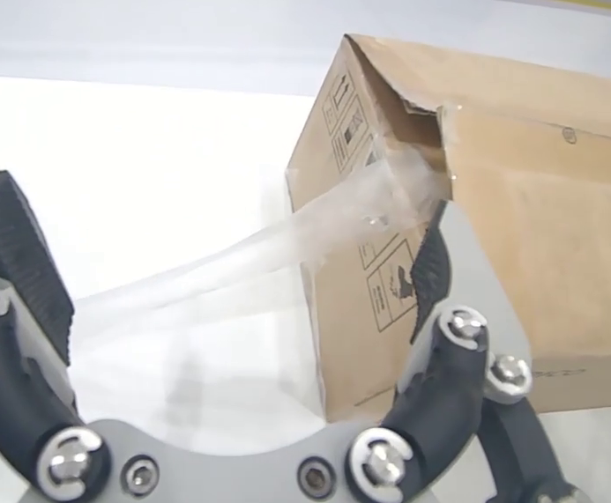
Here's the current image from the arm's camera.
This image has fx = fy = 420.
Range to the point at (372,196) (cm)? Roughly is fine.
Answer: Approximately 25 centimetres
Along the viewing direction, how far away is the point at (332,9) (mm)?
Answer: Approximately 1874 millimetres
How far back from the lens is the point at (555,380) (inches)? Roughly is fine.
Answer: Approximately 10 inches
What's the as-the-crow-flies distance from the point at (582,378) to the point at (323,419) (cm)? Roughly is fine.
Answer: Approximately 16 centimetres
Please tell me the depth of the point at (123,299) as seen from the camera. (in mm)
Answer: Approximately 317 millimetres
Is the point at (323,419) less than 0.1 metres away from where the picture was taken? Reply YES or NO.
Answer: NO
